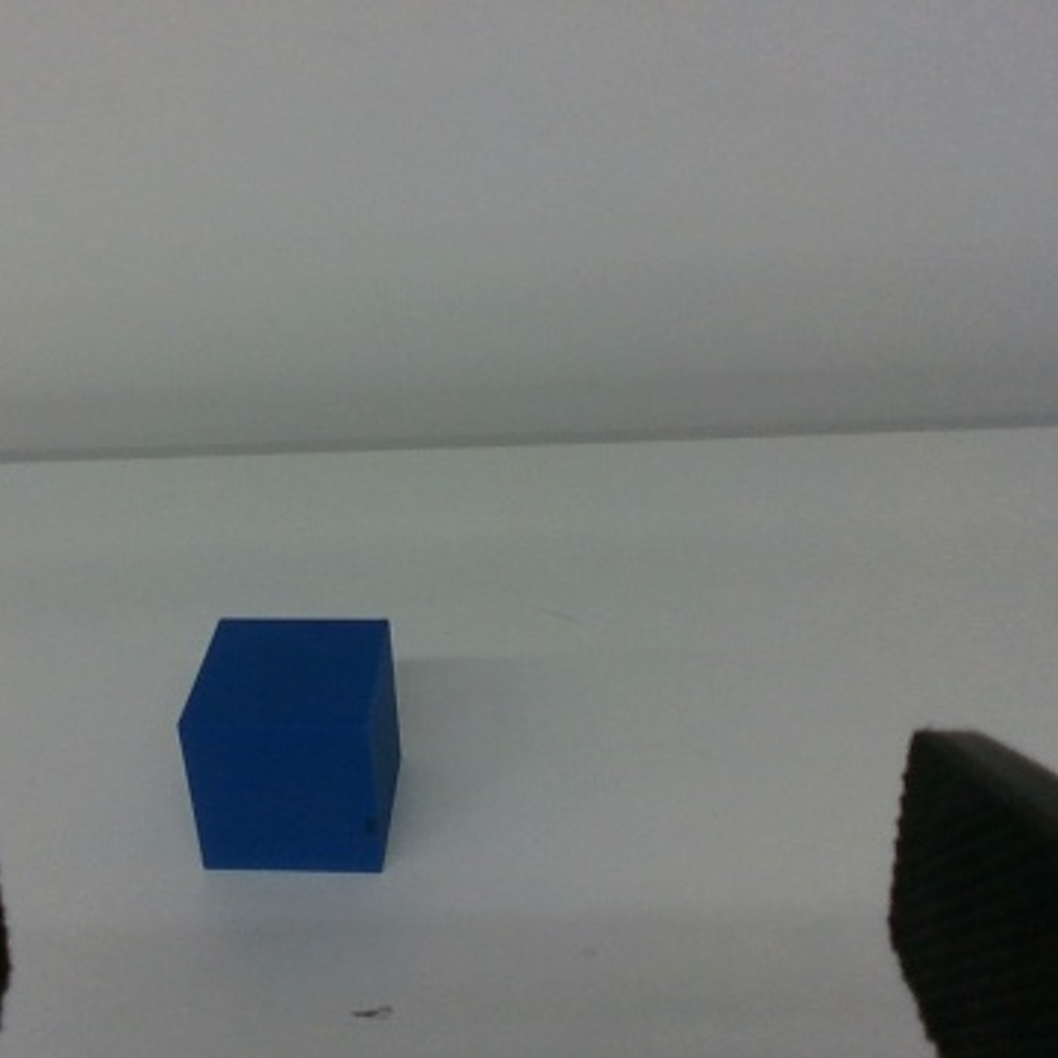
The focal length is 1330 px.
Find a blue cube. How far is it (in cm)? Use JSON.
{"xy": [289, 745], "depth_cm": 34.0}
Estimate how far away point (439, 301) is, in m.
0.627
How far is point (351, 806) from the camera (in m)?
0.349
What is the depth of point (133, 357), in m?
0.645
